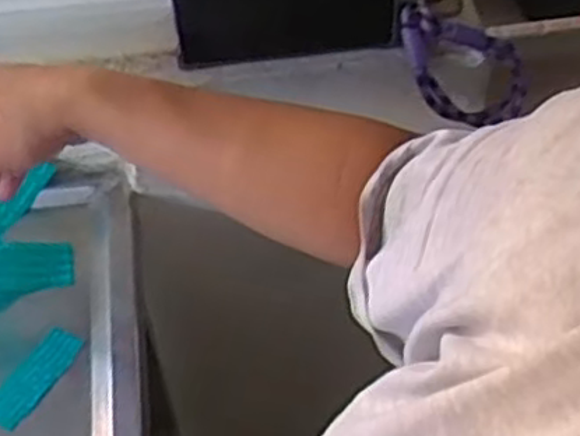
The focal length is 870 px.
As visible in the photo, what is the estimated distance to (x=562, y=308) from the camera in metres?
0.245

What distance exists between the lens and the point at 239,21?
970mm

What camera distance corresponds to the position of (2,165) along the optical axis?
1.706ft

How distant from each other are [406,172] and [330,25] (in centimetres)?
62.0

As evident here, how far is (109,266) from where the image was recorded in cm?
69.5

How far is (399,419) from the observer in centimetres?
26.5

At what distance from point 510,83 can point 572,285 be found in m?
0.457

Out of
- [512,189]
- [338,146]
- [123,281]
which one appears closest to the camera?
[512,189]

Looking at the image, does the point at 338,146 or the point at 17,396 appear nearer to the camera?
the point at 338,146

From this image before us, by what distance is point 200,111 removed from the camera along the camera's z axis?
0.511 m

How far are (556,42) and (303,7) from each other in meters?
0.285

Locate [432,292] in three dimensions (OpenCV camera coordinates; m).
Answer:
(0.056, 0.029, 0.340)

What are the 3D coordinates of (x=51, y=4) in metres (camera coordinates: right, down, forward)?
(-0.177, -0.158, 0.641)

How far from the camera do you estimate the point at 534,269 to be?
25.7 centimetres

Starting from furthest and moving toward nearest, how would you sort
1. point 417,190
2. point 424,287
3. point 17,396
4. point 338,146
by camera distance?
point 17,396, point 338,146, point 417,190, point 424,287

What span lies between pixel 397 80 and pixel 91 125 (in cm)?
26.5

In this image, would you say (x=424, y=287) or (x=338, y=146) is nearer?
(x=424, y=287)

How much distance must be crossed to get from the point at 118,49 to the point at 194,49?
33.8 centimetres

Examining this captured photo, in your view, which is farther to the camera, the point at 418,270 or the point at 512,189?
the point at 418,270

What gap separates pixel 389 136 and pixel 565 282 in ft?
0.818

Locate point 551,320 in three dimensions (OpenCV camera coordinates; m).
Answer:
(0.074, 0.029, 0.247)

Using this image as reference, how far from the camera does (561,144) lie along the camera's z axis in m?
0.285

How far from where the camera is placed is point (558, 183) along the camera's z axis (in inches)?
10.65
